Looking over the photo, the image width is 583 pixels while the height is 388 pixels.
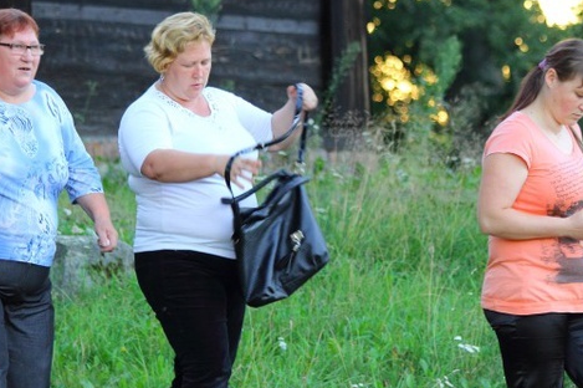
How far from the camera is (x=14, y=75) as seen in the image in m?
9.55

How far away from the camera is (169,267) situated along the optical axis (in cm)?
954

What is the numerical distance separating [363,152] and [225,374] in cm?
922

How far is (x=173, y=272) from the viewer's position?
9543mm

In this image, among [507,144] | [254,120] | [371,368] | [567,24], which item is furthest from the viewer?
[567,24]

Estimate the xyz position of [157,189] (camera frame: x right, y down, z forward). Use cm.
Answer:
(-49, -2, 956)

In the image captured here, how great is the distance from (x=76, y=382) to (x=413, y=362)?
1823mm

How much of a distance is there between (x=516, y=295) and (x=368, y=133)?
8997 mm

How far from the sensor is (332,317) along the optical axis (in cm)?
1388

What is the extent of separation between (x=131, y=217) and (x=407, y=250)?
69.1 inches

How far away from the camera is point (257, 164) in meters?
9.21

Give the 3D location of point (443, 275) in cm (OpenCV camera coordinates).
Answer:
(90, 48, 1558)

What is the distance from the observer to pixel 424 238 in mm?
16061

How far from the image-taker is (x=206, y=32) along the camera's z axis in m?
9.69

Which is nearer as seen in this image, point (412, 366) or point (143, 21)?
point (412, 366)

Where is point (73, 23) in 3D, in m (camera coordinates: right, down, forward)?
(-1.63, -1.28, 19.66)

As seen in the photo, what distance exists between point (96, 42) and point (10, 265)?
34.5 feet

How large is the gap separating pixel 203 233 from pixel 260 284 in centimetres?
31

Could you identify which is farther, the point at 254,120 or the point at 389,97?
the point at 389,97

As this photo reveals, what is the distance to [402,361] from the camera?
519 inches

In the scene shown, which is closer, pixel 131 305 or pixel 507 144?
pixel 507 144

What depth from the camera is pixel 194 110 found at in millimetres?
9817

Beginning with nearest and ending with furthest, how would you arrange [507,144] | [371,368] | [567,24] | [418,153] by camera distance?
[507,144]
[371,368]
[418,153]
[567,24]
